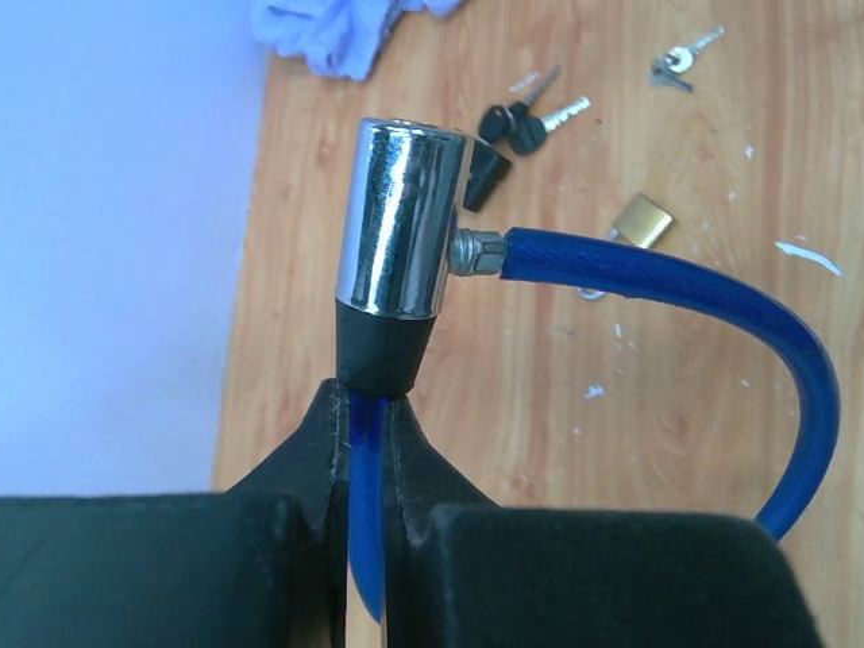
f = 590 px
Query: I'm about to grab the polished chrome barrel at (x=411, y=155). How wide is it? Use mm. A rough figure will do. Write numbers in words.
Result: Twenty-three millimetres
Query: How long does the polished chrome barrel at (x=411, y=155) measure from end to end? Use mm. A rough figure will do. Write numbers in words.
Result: Thirty-nine millimetres
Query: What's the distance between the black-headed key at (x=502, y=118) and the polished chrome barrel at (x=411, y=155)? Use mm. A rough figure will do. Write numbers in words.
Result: Three hundred sixty-nine millimetres
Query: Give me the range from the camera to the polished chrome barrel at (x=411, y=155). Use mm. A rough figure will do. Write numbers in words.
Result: One hundred thirteen millimetres
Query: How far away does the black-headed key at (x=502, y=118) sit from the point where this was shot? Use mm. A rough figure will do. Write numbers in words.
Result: Four hundred forty-seven millimetres
